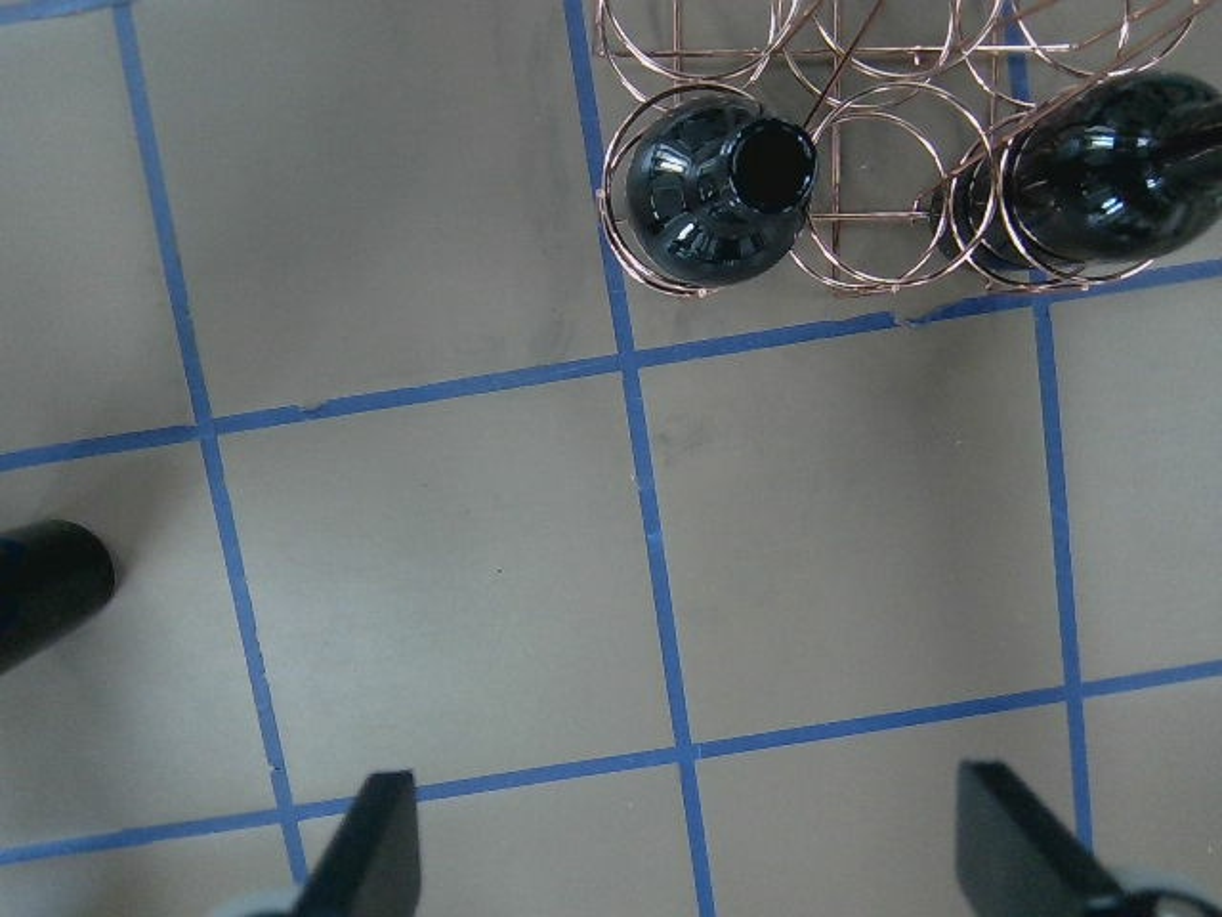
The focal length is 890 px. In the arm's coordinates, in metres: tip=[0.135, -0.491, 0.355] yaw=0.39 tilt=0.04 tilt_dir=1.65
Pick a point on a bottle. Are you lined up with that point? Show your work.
Bottle: pixel (684, 176)
Where the gripper would land: (629, 513)
Offset right in the picture ≈ 0.018 m
Offset up in the picture ≈ 0.147 m
Picture right, in the arm's axes = (cos(yaw), sin(yaw)) = (cos(0.39), sin(0.39)) = (0.925, 0.380)
Picture up, in the arm's axes = (-sin(yaw), cos(yaw)) = (-0.380, 0.925)
Move = offset right · picture right + offset up · picture up = 0.018 · (0.925, 0.380) + 0.147 · (-0.380, 0.925) = (-0.039, 0.143) m
Goal = tip + move = (0.135, -0.491) + (-0.039, 0.143) = (0.096, -0.348) m
Length of the move = √((-0.039)² + 0.143²) = 0.148 m
Lined up (within 0.02 m)? 0.148 ≥ 0.02, so no
